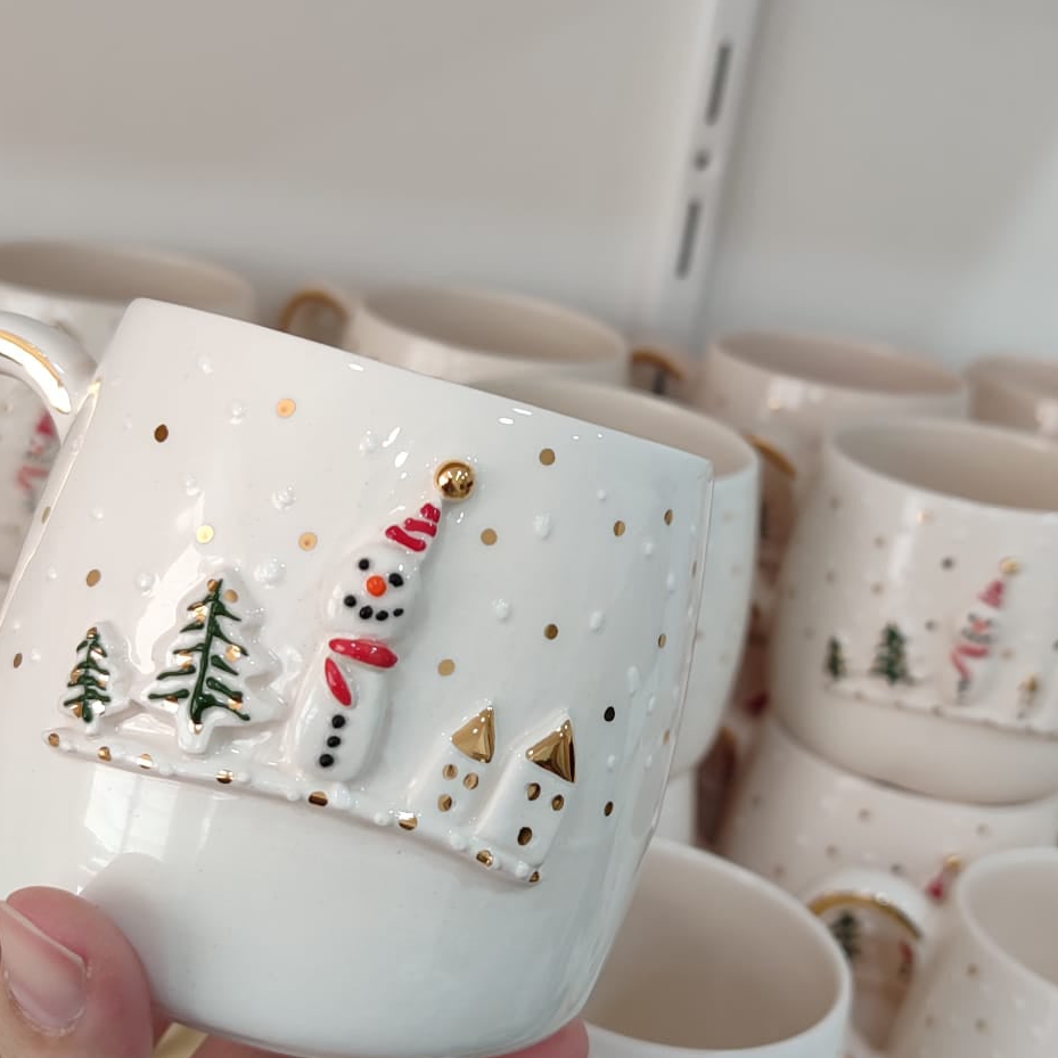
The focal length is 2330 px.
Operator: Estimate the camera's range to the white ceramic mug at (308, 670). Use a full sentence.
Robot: The distance between the lens and the white ceramic mug at (308, 670) is 0.307 m.
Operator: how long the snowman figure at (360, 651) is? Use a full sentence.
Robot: In real life, the snowman figure at (360, 651) is about 0.039 m long.
